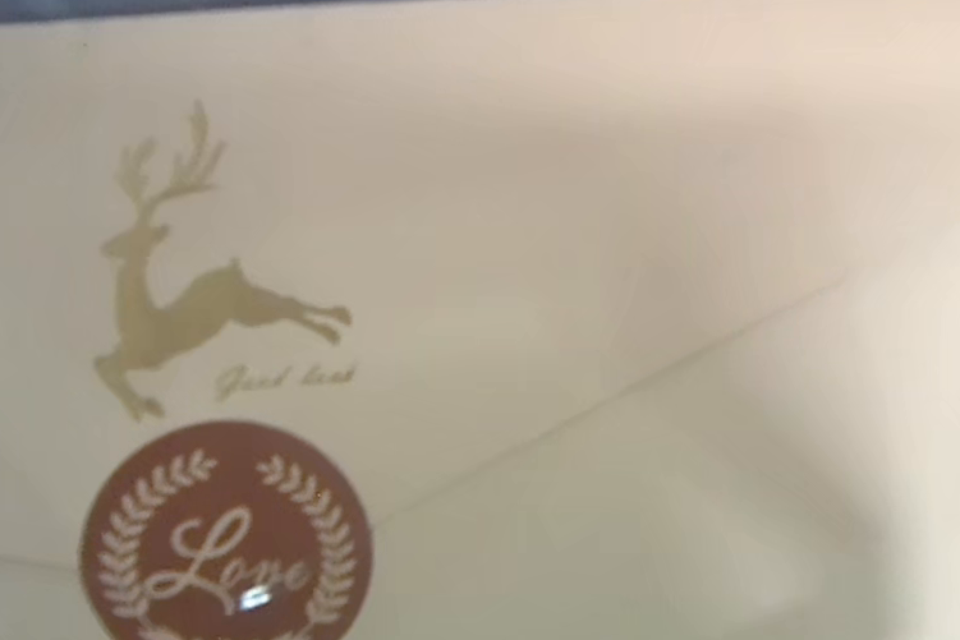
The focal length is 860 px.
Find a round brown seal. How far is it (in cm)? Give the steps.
Position in the image: (229, 530)
Edge pixels: (81, 553), (371, 553)
Size in the image = 371 − 81 = 290 px
Real size ≈ 3.0 cm
Depth = focal length × real size ÷ size in the image = 860 × 3.0 ÷ 290 = 8.9 cm
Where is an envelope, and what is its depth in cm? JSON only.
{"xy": [646, 280], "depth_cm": 9.8}
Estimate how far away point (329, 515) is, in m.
0.096
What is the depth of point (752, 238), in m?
0.099
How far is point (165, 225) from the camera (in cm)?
8.7
